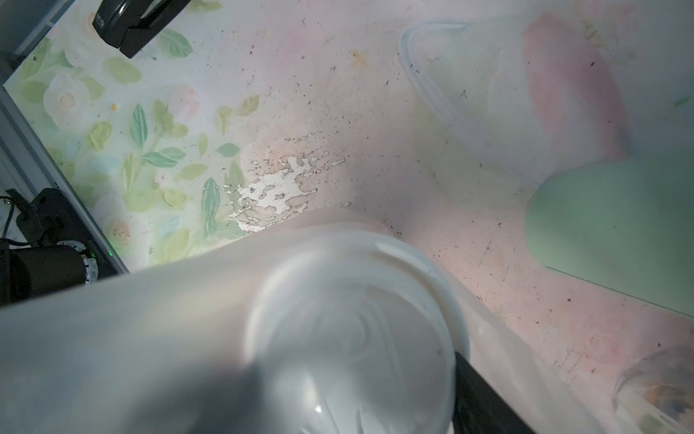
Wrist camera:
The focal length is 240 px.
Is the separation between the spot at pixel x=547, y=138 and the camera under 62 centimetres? yes
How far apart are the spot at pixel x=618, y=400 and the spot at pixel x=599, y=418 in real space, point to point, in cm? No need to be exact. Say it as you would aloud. three centimetres
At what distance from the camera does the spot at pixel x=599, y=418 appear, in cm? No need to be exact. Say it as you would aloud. twenty-six centimetres
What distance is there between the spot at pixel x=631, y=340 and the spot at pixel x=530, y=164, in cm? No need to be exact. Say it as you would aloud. twenty centimetres
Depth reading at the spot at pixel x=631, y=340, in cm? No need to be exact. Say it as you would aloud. twenty-five centimetres
